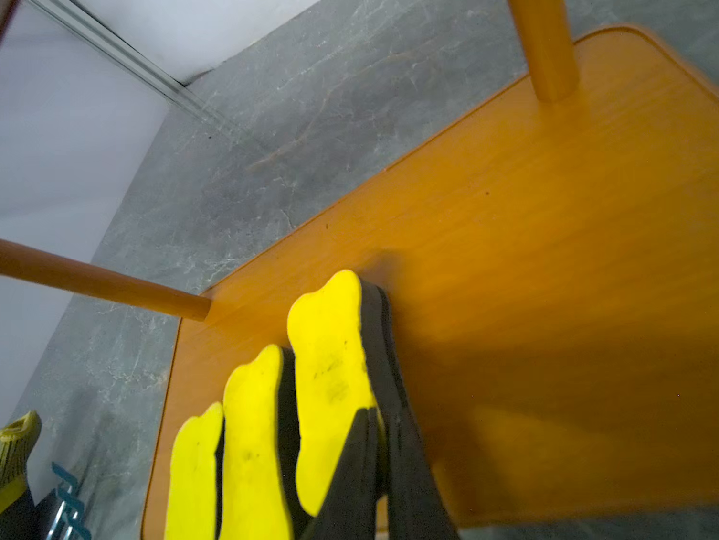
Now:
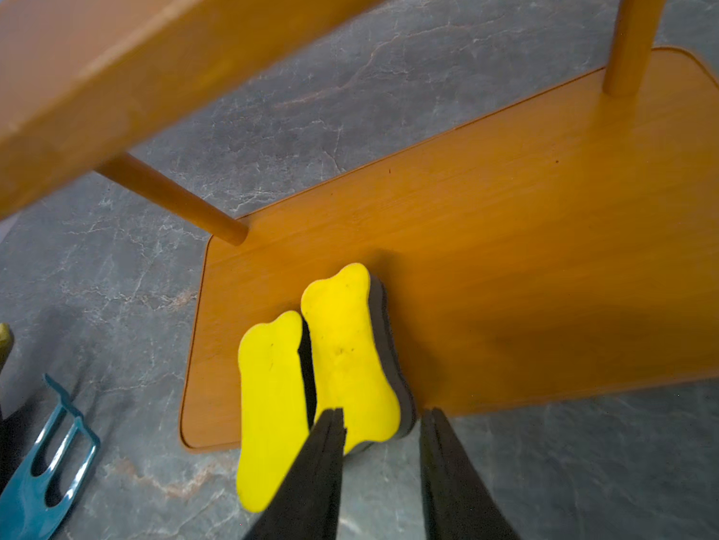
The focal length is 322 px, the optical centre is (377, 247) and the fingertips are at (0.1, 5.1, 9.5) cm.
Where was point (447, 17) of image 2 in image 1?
[389, 47]
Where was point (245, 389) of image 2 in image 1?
[171, 499]
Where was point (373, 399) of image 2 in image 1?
[270, 522]
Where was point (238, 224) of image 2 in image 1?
[200, 299]
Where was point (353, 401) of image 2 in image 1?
[252, 524]
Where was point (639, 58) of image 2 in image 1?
[558, 53]
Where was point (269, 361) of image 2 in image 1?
[193, 464]
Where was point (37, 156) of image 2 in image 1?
out of view
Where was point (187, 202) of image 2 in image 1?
[138, 290]
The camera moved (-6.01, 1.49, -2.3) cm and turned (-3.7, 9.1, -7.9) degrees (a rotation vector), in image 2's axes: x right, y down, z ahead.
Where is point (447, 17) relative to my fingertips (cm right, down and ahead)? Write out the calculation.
Same point in image 1: (389, 47)
Lens distortion: small
With the camera's turn undone = (389, 47) rotated by (3.7, -9.1, 7.9) degrees = (367, 17)
Shift in x = 367 - 447 = -80 px
Pixels from centre = 367 - 377 = -10 px
Depth = (focal length · move right - pixels from centre · move ahead) / shift = (322 · (-6.01) - (-10) · (-2.3)) / (-80) = (-1935.22 - 23) / (-80) = -1958.22 / (-80) = 24.5 cm
Right of the camera ≈ 5.3 cm
Down from the camera ≈ -16.3 cm
From the fingertips = (right, down, depth) - fingertips = (5.3, -16.3, 24.5) - (0.1, 5.1, 9.5) = (5.2, -21.4, 15.0) cm
If I closed now, would that point be between the fingertips? no
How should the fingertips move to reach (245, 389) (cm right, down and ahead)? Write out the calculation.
Same point in image 1: (171, 499)
Lens distortion: small
With the camera's turn undone = (171, 499) rotated by (3.7, -9.1, 7.9) degrees = (67, 461)
Shift in x = 67 - 245 = -178 px
Pixels from centre = 67 - 377 = -310 px
Depth = (focal length · move right - pixels from centre · move ahead) / shift = (322 · (-6.01) - (-310) · (-2.3)) / (-178) = (-1935.22 - 713) / (-178) = -2648.22 / (-178) = 14.9 cm
Right of the camera ≈ -6.1 cm
Down from the camera ≈ 6.1 cm
From the fingertips = (right, down, depth) - fingertips = (-6.1, 6.1, 14.9) - (0.1, 5.1, 9.5) = (-6.2, 1.0, 5.4) cm
If I closed now, would that point be between the fingertips? no
